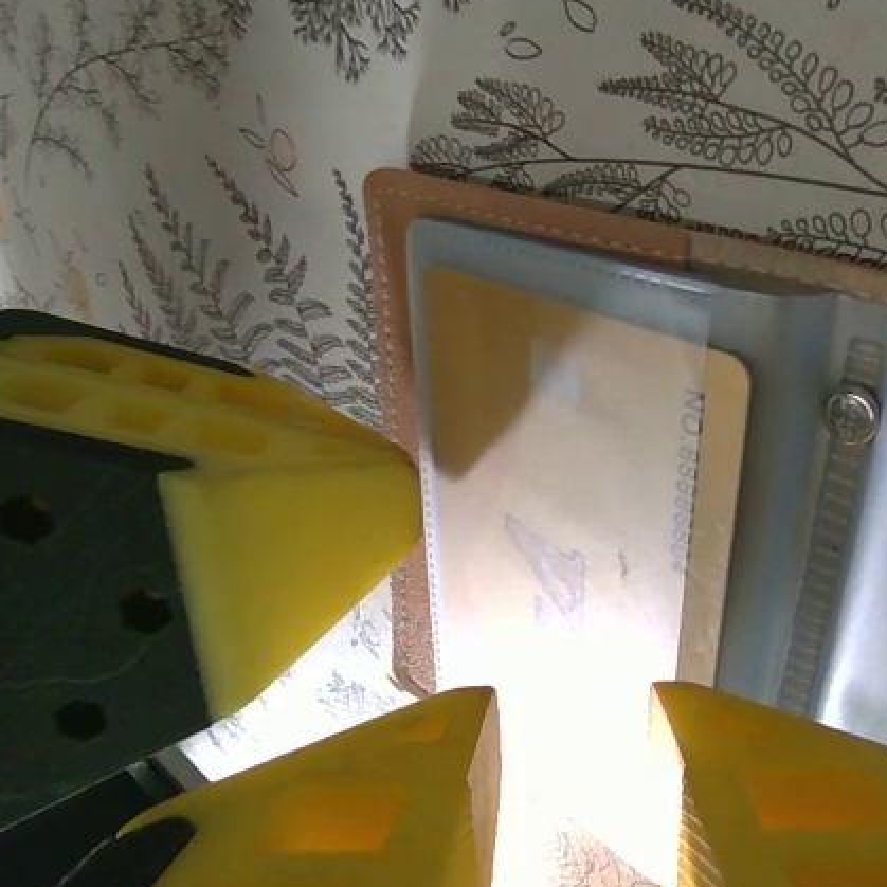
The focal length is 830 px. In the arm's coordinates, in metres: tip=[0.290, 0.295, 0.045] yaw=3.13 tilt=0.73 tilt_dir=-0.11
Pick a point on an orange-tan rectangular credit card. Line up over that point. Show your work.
Orange-tan rectangular credit card: at (581, 475)
Where the gripper would land: (693, 624)
Gap right in the image ~ -0.019 m
Gap up in the image ~ 0.016 m
Image right, in the arm's axes = (cos(yaw), sin(yaw)) = (cos(3.13), sin(3.13)) = (-1.000, 0.012)
Image up, in the arm's axes = (-sin(yaw), cos(yaw)) = (-0.012, -1.000)
Move = gap right * image right + gap up * image up = -0.019 * (-1.000, 0.012) + 0.016 * (-0.012, -1.000) = (0.019, -0.016) m
Goal = tip + move = (0.290, 0.295) + (0.019, -0.016) = (0.309, 0.279) m
Length of the move = sqrt(0.019**2 + (-0.016)**2) = 0.025 m
Lined up before moving (within 0.02 m)? 0.025 >= 0.02, so no
